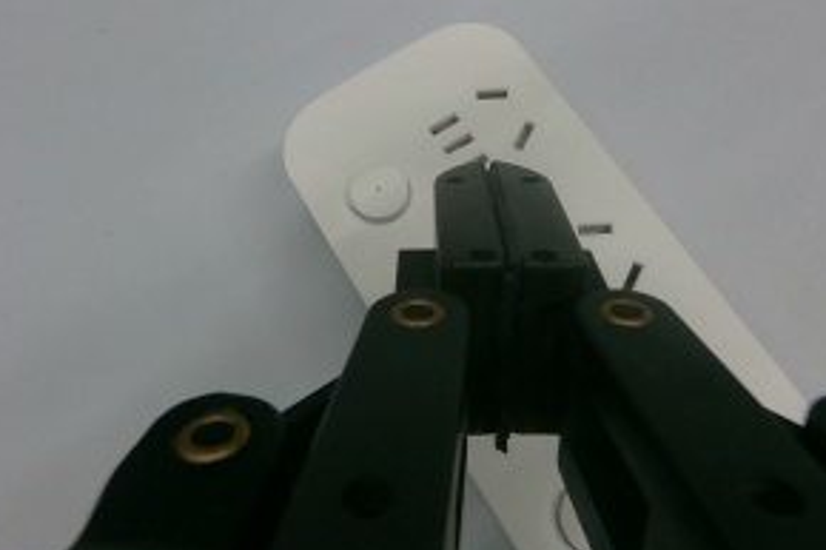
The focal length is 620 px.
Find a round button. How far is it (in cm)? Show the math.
Pixel: (380, 186)
Endpoints: (348, 193), (408, 193)
Size in pixels = 408 - 348 = 60 px
Physical size: about 1.4 cm
Distance from the camera = focal length * physical size / size in pixels = 620 * 1.4 / 60 = 14.5 cm
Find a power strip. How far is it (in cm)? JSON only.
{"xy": [454, 104], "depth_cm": 15.3}
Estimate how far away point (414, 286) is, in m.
0.09
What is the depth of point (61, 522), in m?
0.15
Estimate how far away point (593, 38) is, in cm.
19.3
